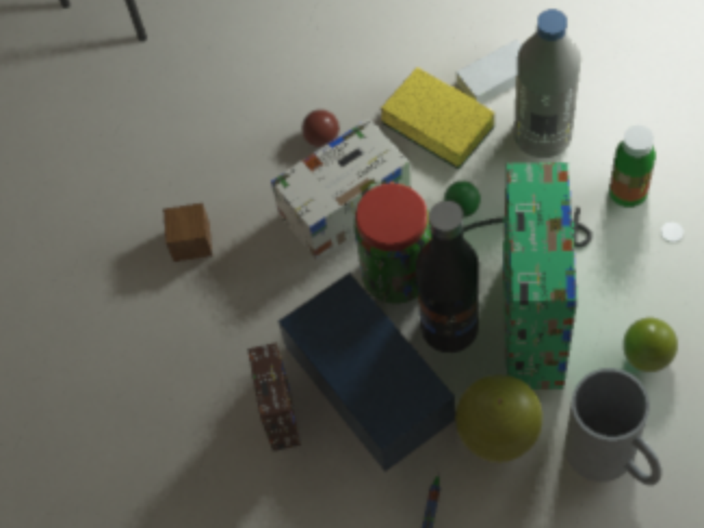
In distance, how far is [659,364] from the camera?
1338 millimetres

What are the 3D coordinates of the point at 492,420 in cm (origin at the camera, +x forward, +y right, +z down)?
(128.4, 13.2, 14.7)

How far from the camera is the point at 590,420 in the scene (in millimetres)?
1351

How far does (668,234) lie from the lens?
144.2 cm

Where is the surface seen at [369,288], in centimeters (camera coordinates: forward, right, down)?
(142.4, 1.8, 2.6)

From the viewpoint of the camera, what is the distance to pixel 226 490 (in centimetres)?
135.2

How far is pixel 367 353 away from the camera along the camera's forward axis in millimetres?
1337

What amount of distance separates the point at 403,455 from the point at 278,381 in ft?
0.49

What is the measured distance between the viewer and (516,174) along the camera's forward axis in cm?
125.8

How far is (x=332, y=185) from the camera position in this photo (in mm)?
1420

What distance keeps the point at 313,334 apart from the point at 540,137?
1.097ft

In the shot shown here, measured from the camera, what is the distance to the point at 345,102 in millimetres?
1554

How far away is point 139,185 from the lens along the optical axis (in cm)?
152.3

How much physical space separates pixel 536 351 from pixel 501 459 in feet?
0.36

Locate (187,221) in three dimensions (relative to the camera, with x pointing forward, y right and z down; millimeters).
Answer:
(1448, -171, -44)
